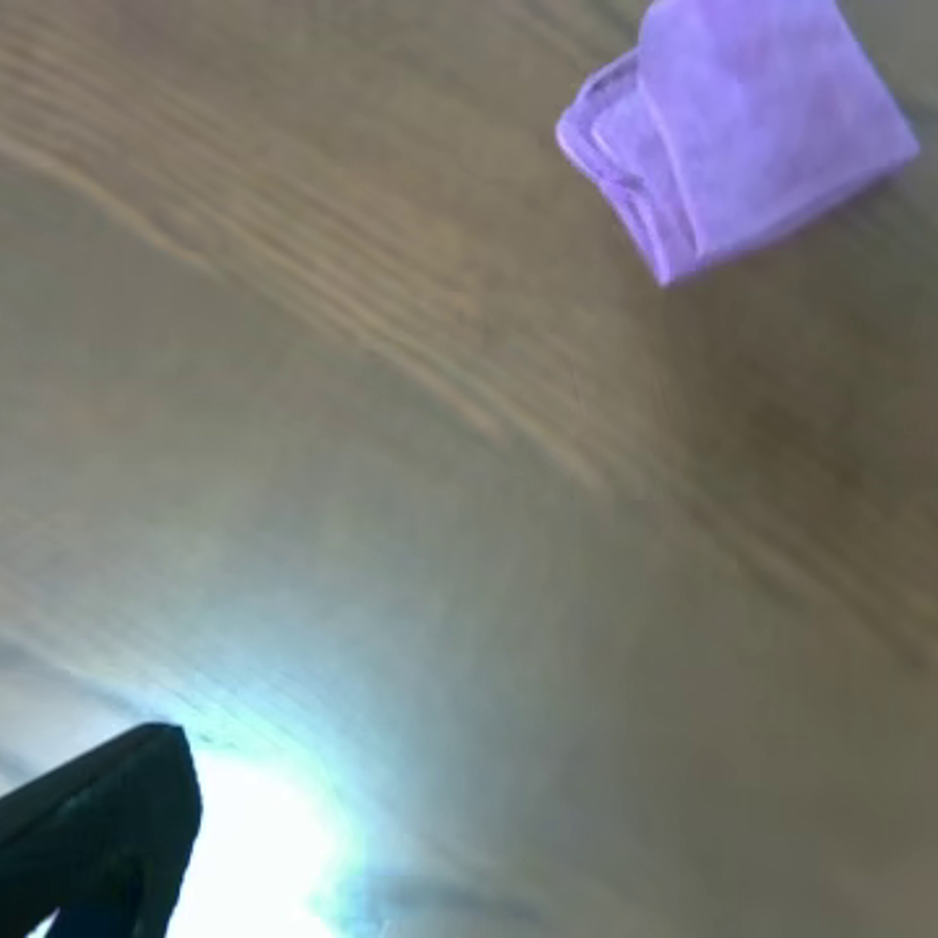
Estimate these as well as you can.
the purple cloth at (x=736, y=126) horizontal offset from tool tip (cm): 7.7 right
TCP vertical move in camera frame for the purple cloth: up
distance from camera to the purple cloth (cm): 41.0
